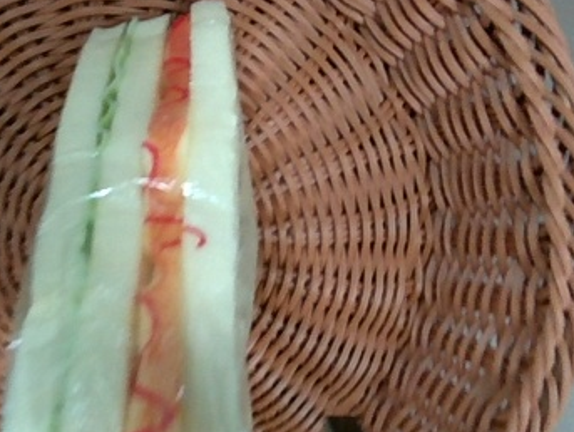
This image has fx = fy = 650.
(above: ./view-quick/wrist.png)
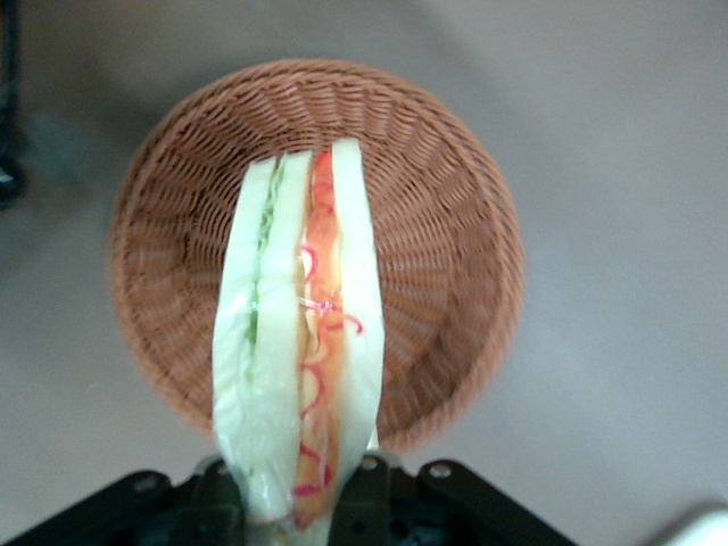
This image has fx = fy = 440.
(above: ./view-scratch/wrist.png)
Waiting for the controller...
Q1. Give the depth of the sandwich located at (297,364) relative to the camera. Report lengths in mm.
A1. 115

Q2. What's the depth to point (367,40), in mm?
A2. 333

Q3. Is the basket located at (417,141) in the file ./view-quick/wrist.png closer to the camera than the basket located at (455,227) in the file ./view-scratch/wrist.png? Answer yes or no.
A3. Yes.

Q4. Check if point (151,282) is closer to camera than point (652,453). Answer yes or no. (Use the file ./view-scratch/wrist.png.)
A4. Yes.

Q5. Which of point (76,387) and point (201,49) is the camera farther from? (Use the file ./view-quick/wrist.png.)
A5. point (201,49)

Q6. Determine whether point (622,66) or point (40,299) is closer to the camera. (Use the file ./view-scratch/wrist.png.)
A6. point (622,66)

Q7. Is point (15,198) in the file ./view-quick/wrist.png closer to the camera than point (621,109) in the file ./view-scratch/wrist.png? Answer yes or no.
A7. Yes.

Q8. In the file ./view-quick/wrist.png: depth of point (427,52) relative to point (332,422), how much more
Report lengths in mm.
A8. 56

